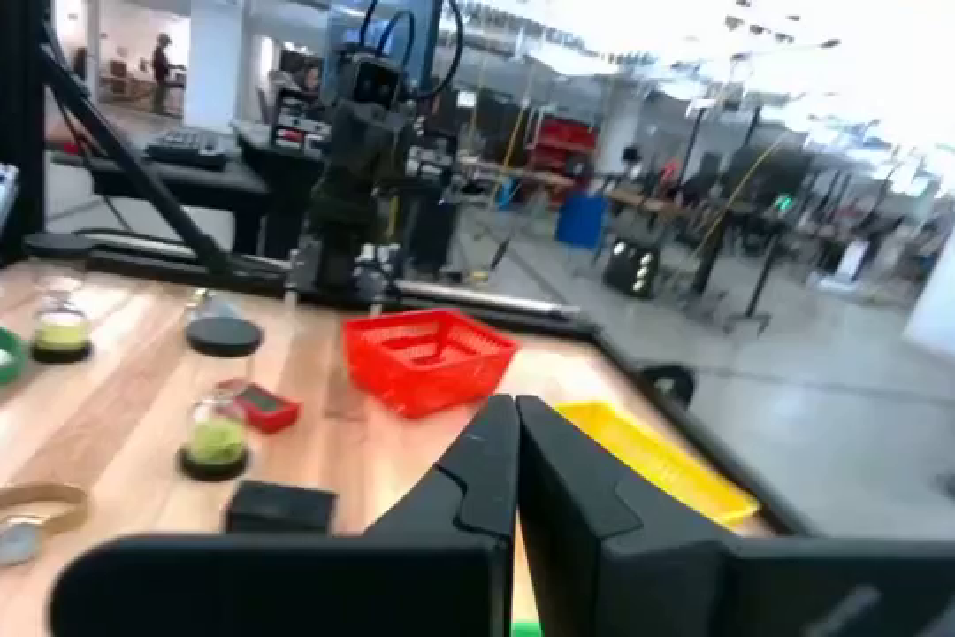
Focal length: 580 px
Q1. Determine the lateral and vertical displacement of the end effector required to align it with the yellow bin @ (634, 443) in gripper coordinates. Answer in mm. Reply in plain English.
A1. The sideways and vertical offset from the gripper's axis to the yellow bin @ (634, 443) is 127 millimeters to the right and 195 millimeters down.

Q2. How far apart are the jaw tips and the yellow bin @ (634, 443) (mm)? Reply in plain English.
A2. The distance separating the yellow bin from the fingertips is 379 millimeters.

